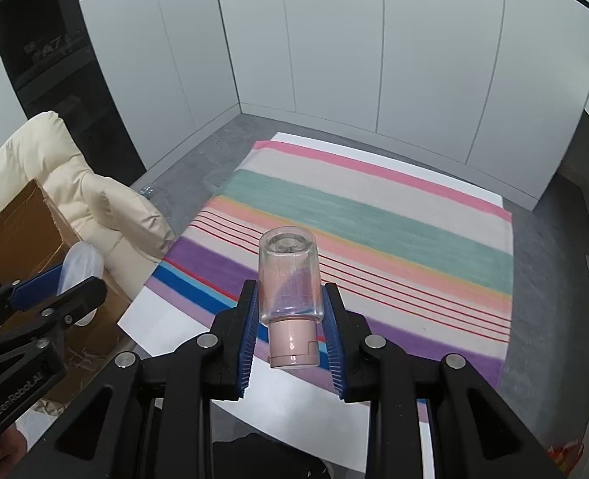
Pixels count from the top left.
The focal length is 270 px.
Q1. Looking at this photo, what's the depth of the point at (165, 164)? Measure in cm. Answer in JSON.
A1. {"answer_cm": 133.7}

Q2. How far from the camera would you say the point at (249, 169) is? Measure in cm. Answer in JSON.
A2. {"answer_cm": 56.2}

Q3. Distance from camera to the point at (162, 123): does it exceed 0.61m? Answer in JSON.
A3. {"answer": true}

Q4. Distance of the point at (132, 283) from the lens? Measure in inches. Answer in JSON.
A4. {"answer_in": 18.6}

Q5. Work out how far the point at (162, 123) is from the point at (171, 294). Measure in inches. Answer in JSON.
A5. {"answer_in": 45.5}

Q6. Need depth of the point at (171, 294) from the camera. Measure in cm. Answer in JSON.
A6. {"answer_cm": 40.1}

